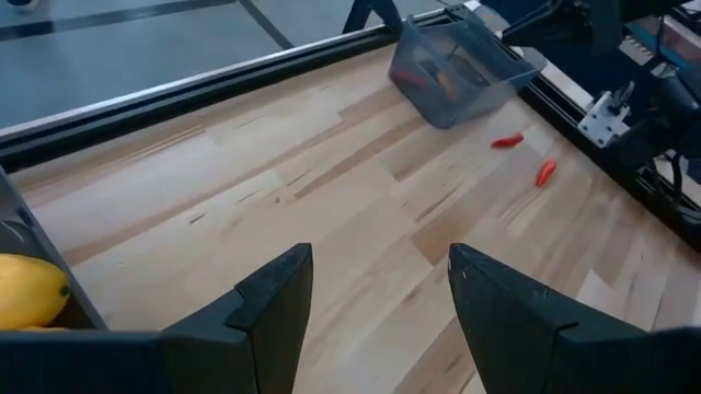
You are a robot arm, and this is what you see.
To aim at the lemon-like fruit located at 35,290, where should the TCP go, across and up or down (centimeters)? Reply in plain English. -> In the plane at right angles to the fingers, the tool must move to align with the lemon-like fruit located at 35,290 by 19 cm left and 6 cm down.
